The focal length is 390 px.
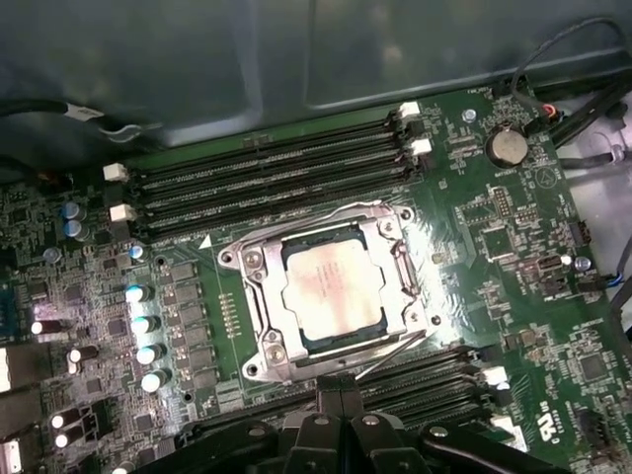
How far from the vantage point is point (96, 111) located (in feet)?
0.528

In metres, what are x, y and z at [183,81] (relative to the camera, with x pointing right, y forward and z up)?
(-0.053, 0.159, 0.065)

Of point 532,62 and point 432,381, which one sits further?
point 532,62

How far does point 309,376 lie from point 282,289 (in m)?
0.044

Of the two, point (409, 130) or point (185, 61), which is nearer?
point (185, 61)

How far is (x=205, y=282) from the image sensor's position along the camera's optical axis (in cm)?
19.3

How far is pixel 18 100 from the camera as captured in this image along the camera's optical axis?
0.467 feet

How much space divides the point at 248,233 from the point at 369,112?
0.093m

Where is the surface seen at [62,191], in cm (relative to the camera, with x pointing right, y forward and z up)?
(-12.6, 19.5, 2.5)

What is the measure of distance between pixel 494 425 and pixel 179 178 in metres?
0.190

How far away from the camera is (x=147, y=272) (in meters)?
0.191

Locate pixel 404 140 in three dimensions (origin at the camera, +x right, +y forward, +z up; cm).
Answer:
(4.7, 20.3, 5.2)

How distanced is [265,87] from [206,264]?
0.289 feet

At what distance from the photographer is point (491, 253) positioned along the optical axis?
20.6cm

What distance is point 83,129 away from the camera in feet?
0.559

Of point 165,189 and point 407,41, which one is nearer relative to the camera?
point 407,41

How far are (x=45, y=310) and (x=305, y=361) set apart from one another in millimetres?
126

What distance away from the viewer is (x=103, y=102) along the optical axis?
159mm

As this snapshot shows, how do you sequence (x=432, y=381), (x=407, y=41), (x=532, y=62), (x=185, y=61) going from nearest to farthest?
(x=185, y=61), (x=407, y=41), (x=432, y=381), (x=532, y=62)

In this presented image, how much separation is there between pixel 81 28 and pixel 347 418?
147 millimetres

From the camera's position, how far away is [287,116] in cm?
20.4

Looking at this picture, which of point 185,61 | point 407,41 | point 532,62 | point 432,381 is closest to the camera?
point 185,61

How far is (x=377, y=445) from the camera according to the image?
0.319 feet
